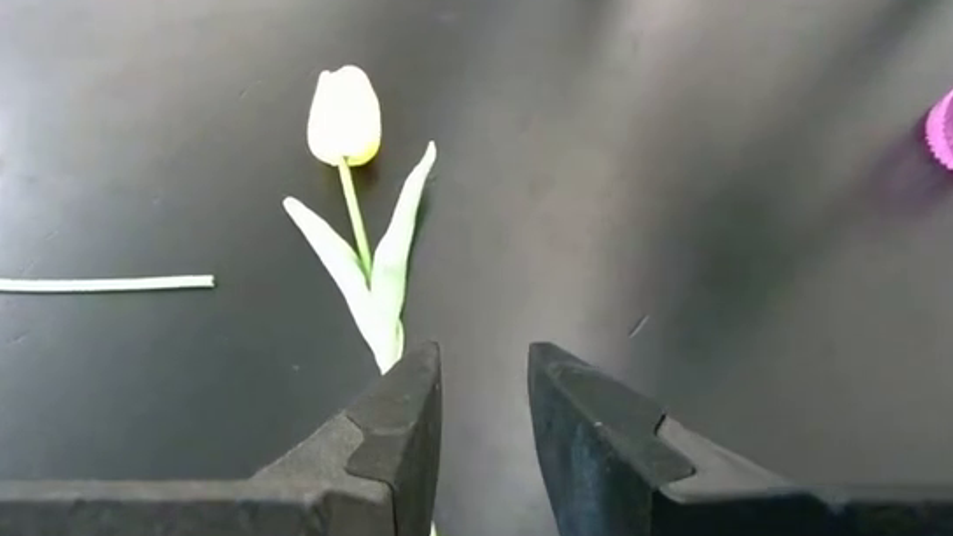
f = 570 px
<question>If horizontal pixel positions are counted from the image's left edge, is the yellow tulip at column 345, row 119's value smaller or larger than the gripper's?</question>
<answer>smaller</answer>
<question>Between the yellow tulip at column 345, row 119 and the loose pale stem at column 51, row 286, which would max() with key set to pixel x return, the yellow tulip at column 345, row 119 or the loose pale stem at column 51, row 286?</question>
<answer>the yellow tulip</answer>
